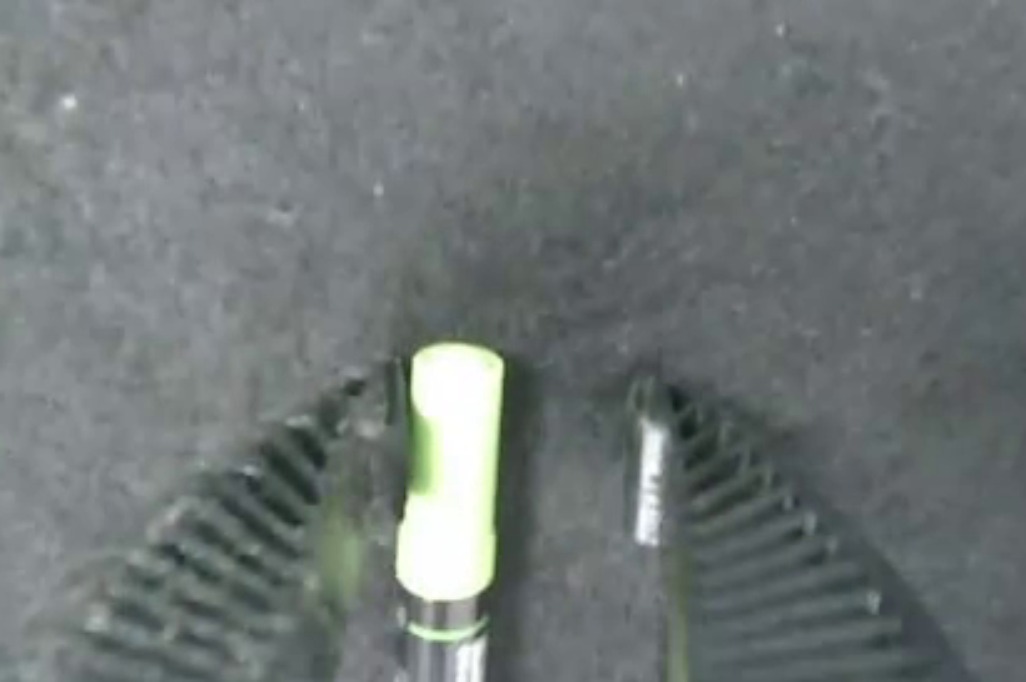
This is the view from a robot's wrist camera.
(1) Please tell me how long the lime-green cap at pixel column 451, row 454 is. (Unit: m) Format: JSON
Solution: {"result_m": 0.027}
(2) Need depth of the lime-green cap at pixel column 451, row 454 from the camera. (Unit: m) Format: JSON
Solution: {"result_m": 0.117}
